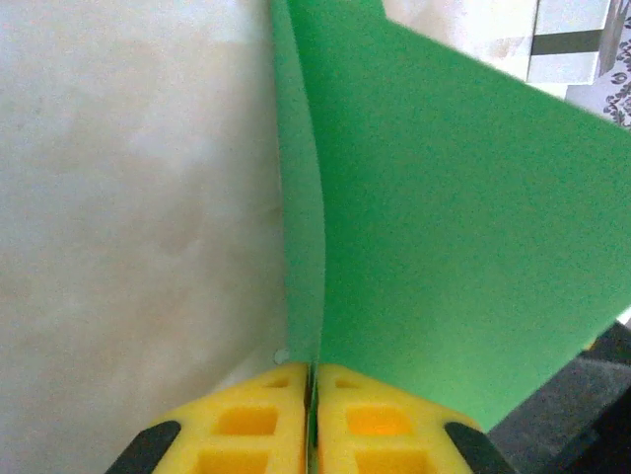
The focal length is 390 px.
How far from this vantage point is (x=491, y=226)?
7.9cm

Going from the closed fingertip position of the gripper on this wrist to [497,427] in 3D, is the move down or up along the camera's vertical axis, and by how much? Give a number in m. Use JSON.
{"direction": "down", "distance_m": 0.017}

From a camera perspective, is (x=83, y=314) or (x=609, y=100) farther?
(x=609, y=100)

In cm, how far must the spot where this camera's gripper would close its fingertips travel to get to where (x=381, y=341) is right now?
2.0

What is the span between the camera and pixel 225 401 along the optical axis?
72 mm

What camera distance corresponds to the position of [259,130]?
0.295ft

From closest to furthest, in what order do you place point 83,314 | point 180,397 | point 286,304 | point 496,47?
point 83,314 → point 180,397 → point 286,304 → point 496,47

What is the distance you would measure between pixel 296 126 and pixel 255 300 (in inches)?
1.79

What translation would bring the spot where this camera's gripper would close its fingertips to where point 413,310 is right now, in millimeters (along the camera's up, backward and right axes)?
(18, 1, 24)

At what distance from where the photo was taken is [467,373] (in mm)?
92

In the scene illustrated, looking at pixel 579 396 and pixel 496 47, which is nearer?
pixel 579 396

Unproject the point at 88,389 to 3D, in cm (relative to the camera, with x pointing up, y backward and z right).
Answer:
(-2.7, -7.1, -4.1)

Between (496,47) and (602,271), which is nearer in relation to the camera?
(602,271)

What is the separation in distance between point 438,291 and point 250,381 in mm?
46

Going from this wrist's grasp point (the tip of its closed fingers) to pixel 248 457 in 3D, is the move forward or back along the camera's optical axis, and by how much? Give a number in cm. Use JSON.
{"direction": "back", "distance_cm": 3.5}

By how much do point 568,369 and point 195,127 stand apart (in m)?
0.108

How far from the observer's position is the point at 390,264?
0.091 m

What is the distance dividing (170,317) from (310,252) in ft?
0.109

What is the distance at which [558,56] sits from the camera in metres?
0.266

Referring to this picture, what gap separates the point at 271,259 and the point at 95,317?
45 mm

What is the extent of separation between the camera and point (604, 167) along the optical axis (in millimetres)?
67

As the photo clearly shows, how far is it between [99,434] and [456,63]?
0.324 ft

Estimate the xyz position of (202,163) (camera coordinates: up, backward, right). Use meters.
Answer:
(0.016, -0.080, -0.022)

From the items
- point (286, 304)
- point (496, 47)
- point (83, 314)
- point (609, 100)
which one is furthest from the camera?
point (609, 100)

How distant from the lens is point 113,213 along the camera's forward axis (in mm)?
68

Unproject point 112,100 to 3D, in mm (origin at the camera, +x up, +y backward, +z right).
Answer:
(23, -63, -32)

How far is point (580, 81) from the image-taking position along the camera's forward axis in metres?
0.265
